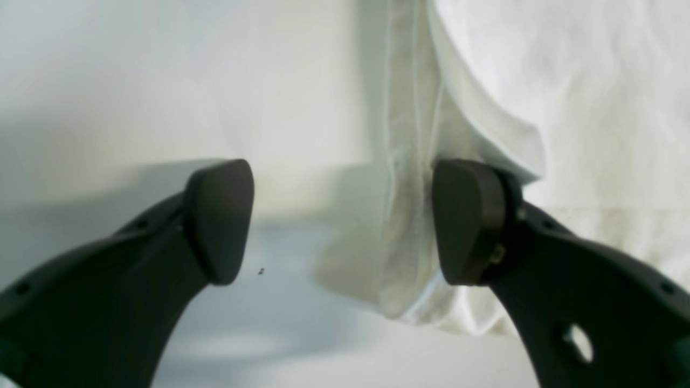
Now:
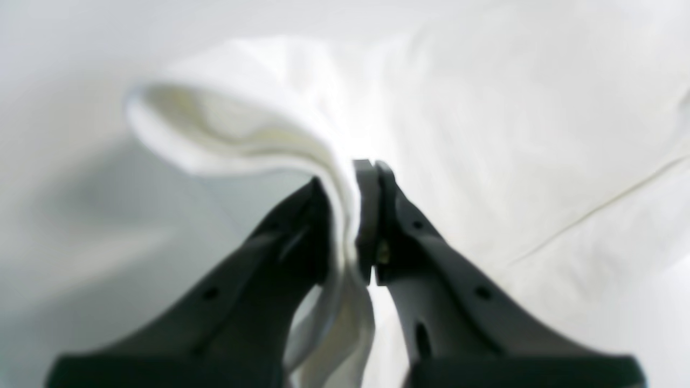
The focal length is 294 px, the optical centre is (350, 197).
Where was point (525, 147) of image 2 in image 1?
out of view
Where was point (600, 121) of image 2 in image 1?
out of view
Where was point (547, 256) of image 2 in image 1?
out of view
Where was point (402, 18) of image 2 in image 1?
out of view
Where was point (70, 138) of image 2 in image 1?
out of view
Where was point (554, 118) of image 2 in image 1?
out of view
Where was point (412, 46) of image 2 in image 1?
out of view
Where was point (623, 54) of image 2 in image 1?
out of view
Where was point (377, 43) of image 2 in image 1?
out of view
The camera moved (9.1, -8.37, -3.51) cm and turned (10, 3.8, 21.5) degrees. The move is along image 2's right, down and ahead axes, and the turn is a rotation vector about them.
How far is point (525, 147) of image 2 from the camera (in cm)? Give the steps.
Match in image 1: out of view, so can't triangulate
Estimated depth ≈ 19.1 cm
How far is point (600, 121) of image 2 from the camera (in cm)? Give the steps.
Match in image 1: out of view, so can't triangulate
Estimated depth ≈ 20.1 cm
